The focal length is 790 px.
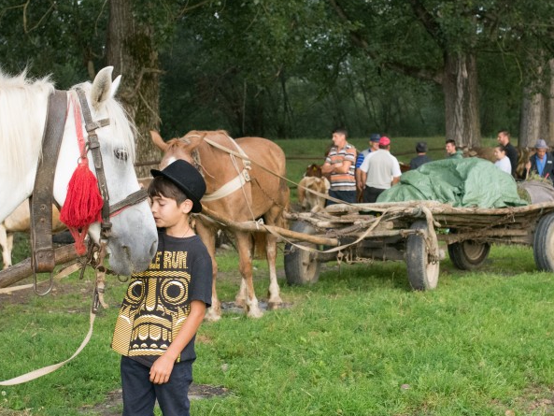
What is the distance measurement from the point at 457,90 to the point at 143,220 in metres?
17.2

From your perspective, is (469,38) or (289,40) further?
(469,38)

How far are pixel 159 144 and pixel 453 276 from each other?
4.54 meters

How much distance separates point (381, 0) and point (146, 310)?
674 inches

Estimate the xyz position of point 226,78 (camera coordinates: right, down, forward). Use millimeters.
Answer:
(-1919, -4907, 30120)

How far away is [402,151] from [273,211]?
65.5 ft

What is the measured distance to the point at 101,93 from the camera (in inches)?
128

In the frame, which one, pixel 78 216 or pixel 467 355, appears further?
pixel 467 355

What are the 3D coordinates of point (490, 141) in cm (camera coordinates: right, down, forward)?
(863, -268, 3176)

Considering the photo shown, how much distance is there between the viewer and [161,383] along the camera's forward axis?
3503mm

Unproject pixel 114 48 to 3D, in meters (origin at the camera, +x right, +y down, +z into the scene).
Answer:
(-2.68, -2.63, 13.07)

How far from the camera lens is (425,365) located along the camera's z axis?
18.0ft

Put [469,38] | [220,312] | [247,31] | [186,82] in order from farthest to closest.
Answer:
1. [186,82]
2. [469,38]
3. [247,31]
4. [220,312]

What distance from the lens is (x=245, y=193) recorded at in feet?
26.3

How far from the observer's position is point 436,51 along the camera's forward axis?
21092 millimetres

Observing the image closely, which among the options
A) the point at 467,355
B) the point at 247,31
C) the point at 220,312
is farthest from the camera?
the point at 247,31

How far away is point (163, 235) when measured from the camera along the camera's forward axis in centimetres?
364

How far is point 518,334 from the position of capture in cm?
639

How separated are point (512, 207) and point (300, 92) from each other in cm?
3056

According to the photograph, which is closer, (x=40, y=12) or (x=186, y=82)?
(x=40, y=12)

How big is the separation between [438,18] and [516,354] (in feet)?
42.7

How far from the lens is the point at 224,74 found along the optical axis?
86.8 feet

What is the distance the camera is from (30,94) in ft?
10.7
